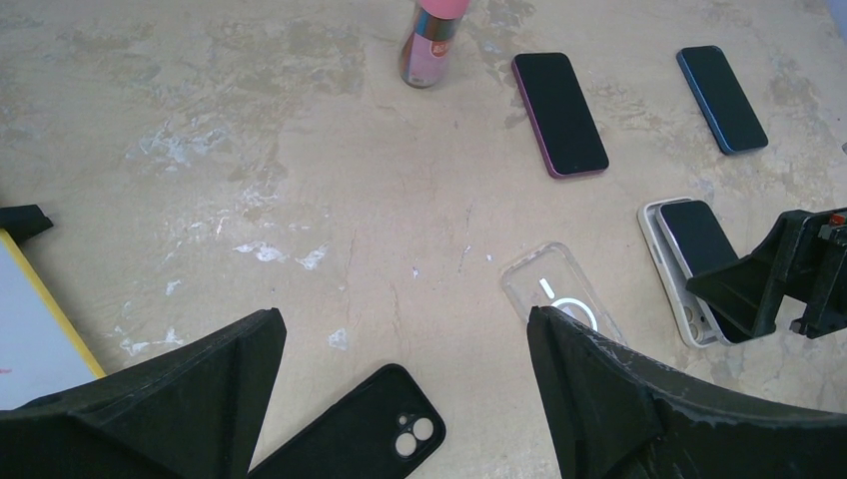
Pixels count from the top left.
[request] Should the camera swing left or right to carry the phone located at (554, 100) away from the centre of the view? Return JSON.
[reply] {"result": "left"}
[request] Suppose I rotate this shot 90° clockwise to make it portrait. Will the small pink bottle located at (424, 49) sit lower or higher in the frame than the phone? Return JSON.
[reply] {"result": "higher"}
